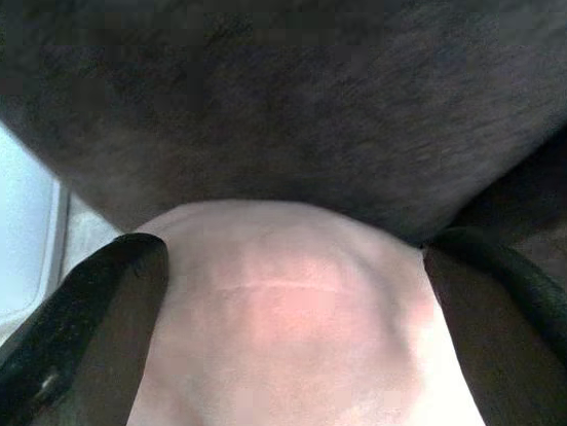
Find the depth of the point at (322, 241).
Maybe 11.6 centimetres.
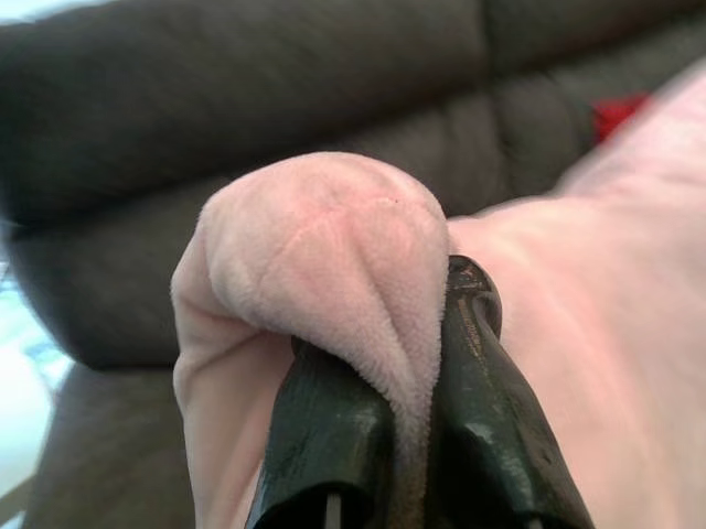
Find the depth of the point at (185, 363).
Maybe 11.7 centimetres.
